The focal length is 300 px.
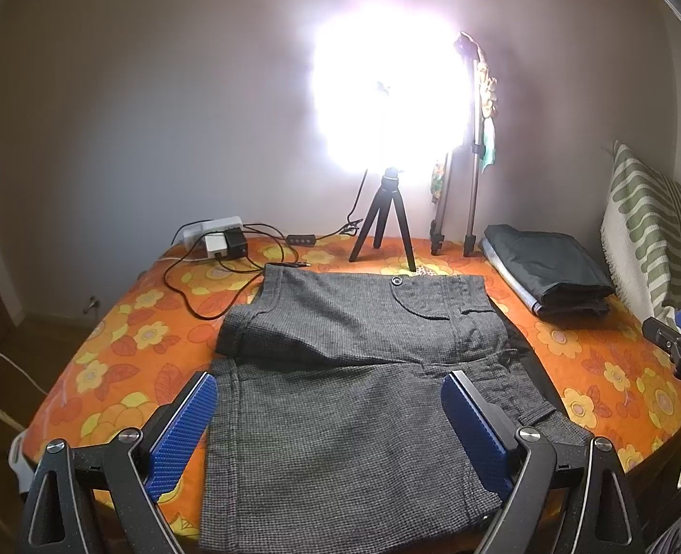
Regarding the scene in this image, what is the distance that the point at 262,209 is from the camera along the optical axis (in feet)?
2.24

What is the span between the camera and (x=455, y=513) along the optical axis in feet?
0.56

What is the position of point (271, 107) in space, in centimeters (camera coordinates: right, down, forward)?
(-14.8, -37.7, 56.1)

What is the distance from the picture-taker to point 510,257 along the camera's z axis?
0.53 m

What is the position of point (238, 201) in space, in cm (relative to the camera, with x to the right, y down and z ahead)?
(-24.6, -18.4, 66.9)

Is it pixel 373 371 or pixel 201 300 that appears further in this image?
pixel 201 300

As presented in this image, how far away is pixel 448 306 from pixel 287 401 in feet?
0.94

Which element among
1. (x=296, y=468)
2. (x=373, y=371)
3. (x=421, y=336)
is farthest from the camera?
(x=421, y=336)

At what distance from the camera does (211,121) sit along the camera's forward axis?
0.57 m

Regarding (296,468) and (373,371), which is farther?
(373,371)

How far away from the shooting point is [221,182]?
644mm

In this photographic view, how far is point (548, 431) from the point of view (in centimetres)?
22.9

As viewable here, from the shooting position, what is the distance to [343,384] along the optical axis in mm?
312

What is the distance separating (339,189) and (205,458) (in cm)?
58.9

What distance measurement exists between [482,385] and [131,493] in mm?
348

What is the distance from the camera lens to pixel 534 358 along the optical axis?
341 mm

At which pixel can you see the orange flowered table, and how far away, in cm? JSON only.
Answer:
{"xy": [110, 347], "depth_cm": 36.0}

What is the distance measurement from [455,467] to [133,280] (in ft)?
3.17
